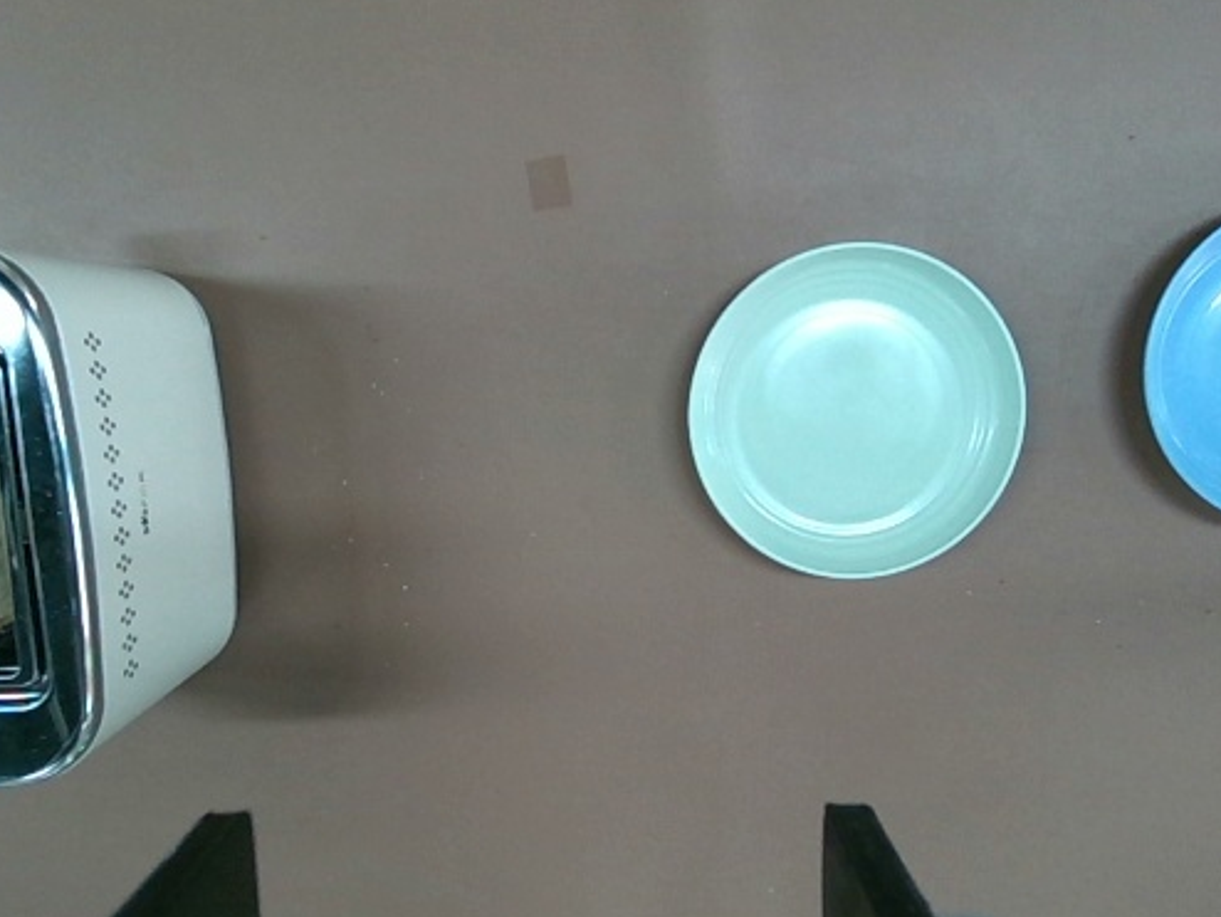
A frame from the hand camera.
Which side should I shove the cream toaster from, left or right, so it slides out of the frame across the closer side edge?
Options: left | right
right
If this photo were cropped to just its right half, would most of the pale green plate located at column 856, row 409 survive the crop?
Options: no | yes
yes
